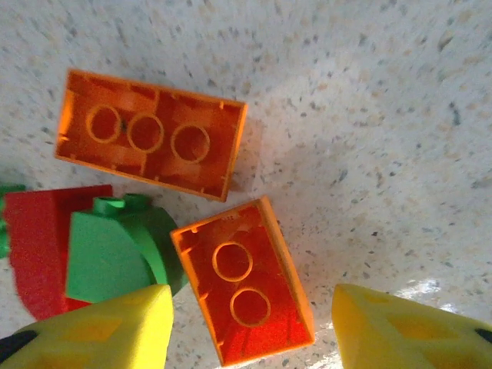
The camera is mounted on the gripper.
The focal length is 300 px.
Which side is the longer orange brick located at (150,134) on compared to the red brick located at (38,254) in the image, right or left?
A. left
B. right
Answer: B
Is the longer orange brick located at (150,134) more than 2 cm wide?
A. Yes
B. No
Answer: A
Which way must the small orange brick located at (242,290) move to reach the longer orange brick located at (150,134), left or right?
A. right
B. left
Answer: B
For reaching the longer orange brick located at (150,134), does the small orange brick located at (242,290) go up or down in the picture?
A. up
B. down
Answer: A
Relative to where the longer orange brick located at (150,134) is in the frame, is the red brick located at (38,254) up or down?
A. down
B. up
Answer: A
